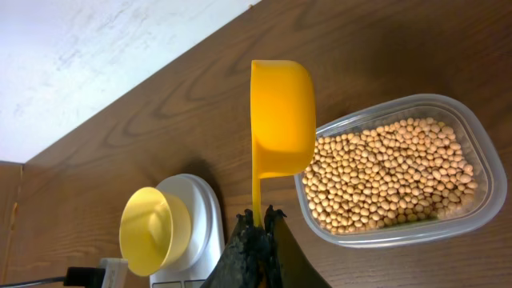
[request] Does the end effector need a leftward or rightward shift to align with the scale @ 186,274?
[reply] left
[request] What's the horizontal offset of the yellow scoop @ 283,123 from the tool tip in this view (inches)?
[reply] right: 0.5 inches
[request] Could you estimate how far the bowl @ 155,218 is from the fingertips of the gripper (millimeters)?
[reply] 362 millimeters
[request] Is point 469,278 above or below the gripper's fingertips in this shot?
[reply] below
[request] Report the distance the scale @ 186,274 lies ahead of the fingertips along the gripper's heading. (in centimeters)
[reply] 19.2 centimeters
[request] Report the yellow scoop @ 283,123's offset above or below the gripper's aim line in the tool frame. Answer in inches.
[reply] up: 1.4 inches
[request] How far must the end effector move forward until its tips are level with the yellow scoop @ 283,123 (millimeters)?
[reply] 23 millimeters
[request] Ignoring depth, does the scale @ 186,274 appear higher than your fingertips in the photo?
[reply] no
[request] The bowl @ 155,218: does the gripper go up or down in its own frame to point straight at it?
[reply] down
